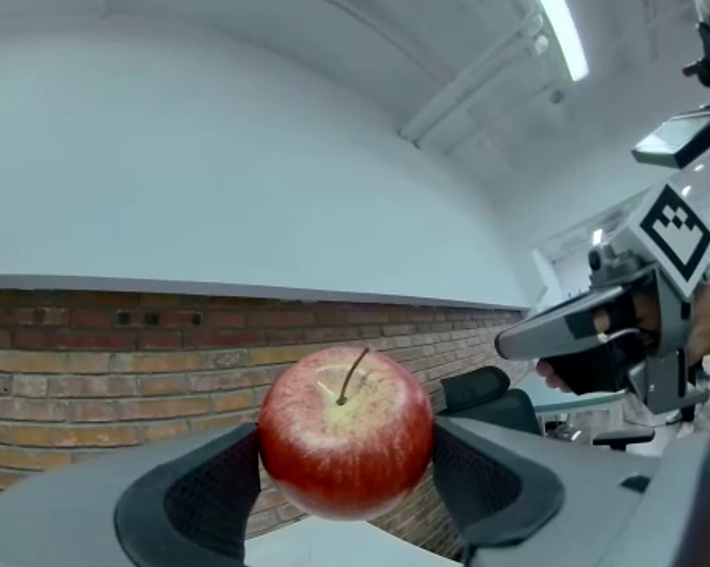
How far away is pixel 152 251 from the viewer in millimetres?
444

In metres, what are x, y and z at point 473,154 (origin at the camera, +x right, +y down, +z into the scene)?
(1.234, -1.387, 2.281)

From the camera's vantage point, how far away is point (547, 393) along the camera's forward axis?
124.4 centimetres

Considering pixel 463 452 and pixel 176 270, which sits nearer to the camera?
pixel 463 452

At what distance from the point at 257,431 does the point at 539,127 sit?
3309 millimetres

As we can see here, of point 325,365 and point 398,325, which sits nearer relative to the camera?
point 325,365

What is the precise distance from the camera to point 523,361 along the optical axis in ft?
6.262

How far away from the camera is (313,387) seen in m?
0.079

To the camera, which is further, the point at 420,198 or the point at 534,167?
the point at 534,167

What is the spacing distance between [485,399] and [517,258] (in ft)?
6.739

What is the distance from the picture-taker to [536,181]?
2374mm

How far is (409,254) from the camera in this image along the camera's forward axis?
3.442 feet

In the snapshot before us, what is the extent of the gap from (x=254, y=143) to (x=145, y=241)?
1.703 ft

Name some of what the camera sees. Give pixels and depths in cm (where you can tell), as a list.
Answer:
- apple (346, 434): 6.5 cm
- plate (274, 558)

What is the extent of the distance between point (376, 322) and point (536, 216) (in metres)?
2.702

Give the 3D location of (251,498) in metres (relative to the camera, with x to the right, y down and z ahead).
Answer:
(-0.038, 0.076, 0.061)

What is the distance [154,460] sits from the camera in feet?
0.129

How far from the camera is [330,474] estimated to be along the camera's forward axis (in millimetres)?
59
